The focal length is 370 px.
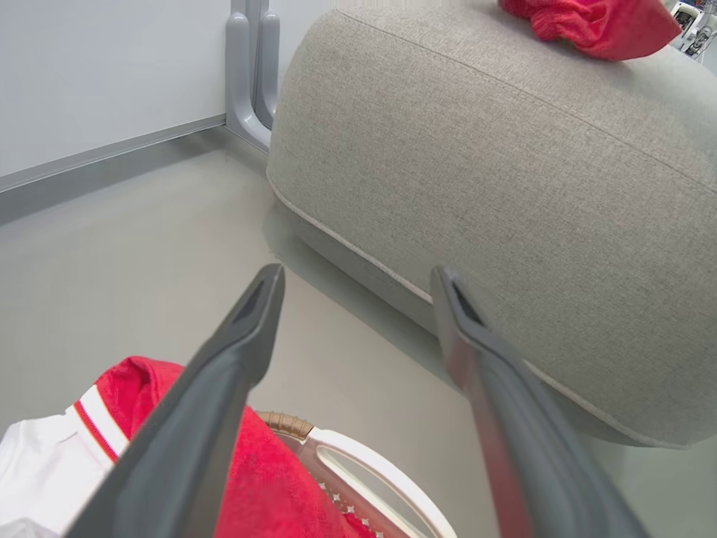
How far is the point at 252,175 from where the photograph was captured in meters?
0.65

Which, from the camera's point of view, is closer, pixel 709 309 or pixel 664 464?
pixel 709 309

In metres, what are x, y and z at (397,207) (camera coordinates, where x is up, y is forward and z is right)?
(0.061, 0.357, 0.039)

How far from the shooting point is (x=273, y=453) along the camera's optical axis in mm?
212

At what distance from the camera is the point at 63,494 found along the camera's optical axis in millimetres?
165

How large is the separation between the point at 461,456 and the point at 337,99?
0.40 m

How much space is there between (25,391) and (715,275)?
596 mm

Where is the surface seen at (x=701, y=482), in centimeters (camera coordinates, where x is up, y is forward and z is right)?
(-27.8, 46.4, 44.6)

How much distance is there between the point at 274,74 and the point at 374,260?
1.485 feet

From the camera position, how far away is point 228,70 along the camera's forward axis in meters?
0.57

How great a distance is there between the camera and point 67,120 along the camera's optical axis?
1.389 ft

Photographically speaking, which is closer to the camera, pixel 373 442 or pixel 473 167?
pixel 473 167

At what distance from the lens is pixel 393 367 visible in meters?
0.47

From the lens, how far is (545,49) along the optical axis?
307 mm

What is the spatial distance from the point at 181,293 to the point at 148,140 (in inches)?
10.15

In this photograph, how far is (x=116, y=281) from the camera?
17.21 inches

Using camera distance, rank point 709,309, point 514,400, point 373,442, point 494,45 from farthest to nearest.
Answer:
point 373,442 → point 494,45 → point 709,309 → point 514,400

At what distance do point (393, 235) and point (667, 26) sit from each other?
0.29 metres

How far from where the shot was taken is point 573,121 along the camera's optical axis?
0.28 m

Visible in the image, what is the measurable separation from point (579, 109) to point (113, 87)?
1.735ft

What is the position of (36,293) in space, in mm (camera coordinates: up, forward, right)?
(-28, 397, -370)

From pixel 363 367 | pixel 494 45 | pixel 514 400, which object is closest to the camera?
pixel 514 400

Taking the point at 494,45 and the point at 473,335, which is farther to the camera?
the point at 494,45
